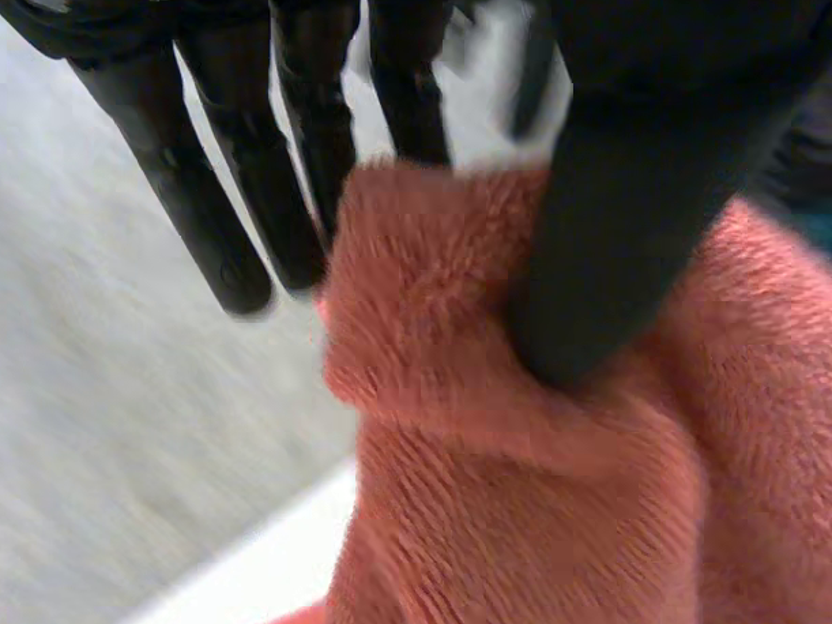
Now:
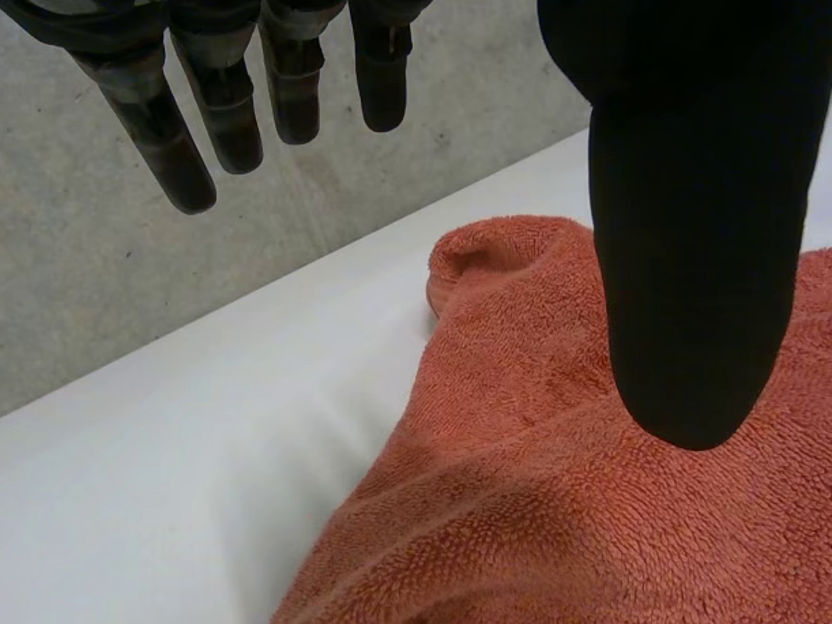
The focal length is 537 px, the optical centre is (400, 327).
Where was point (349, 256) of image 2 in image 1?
[195, 597]
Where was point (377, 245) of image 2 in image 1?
[225, 579]
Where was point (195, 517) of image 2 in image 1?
out of view
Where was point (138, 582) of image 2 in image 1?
out of view
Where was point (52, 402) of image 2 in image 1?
out of view
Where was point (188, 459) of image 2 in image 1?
out of view
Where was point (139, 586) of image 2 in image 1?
out of view
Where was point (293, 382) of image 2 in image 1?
out of view
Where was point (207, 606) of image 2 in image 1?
out of view
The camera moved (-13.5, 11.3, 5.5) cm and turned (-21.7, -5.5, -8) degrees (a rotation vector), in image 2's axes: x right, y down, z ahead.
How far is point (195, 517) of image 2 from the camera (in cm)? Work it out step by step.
Same point in image 1: out of view, so can't triangulate
Estimated depth ≈ 29.9 cm
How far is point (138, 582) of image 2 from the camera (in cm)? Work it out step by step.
Same point in image 1: out of view, so can't triangulate
Estimated depth ≈ 26.8 cm
